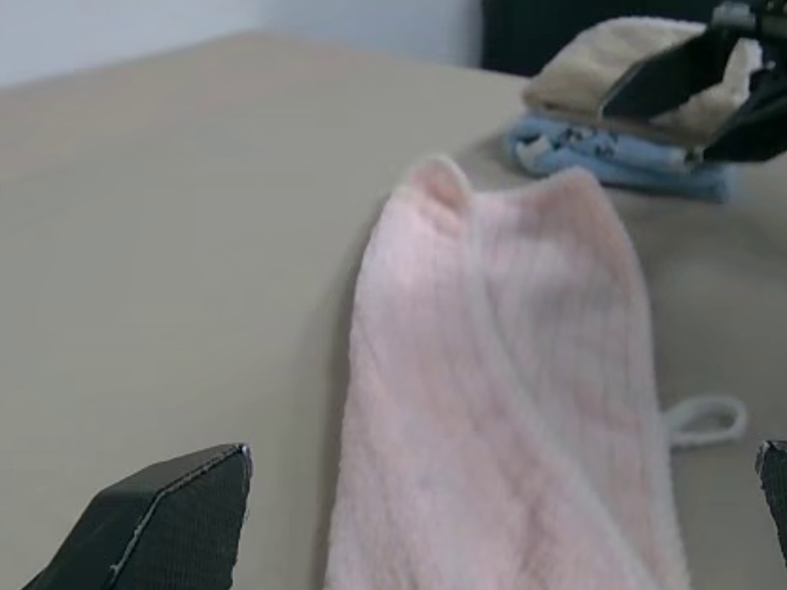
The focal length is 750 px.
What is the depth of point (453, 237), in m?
0.438
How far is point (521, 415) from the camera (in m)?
0.289
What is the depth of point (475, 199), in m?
0.487
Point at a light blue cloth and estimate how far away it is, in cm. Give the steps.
Pixel: (543, 146)
Endpoints: (505, 138), (731, 187)
Size in pixels = √((731 - 505)² + (187 - 138)²) = 231 px
True size ≈ 16.7 cm
Distance = focal length · true size / size in pixels = 750 · 16.7 / 231 = 54.2 cm
